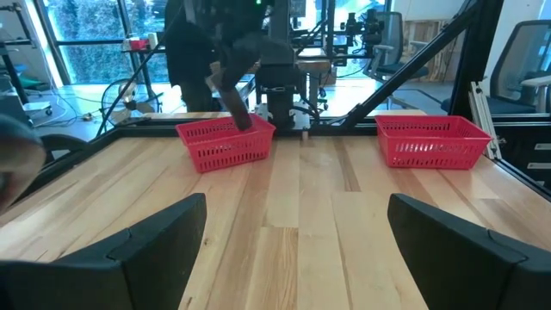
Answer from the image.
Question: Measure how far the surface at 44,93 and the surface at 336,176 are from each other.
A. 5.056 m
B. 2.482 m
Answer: A. 5.056 m

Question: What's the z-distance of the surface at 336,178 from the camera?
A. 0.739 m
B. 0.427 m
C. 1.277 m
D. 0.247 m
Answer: B. 0.427 m

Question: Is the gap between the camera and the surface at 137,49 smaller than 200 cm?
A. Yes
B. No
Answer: B. No

